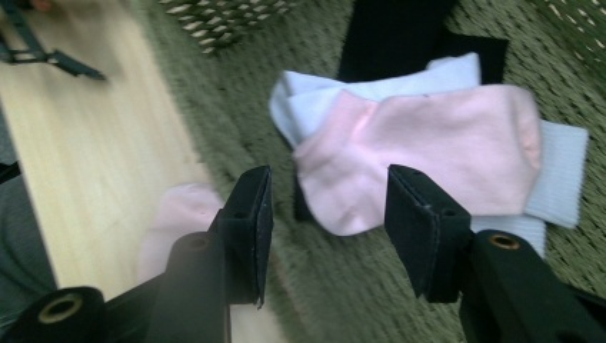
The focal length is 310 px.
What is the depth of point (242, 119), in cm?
25.8
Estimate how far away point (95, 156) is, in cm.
28.3
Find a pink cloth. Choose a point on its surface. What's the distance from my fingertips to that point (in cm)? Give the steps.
Where the fingertips would meet: pixel (327, 189), depth: about 11.2 cm
Pink cloth: pixel (462, 135), depth: about 19.9 cm
Forward = object depth - fingertip depth = 19.9 - 11.2 = 8.7 cm
Right of the fingertips: about 9.4 cm
Down from the fingertips: about -3.0 cm
Total distance = sqrt(forward^2 + right^2 + down^2) = sqrt(8.7^2 + 9.4^2 + (-3.0)^2) = 13.2 cm
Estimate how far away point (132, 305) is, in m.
0.06
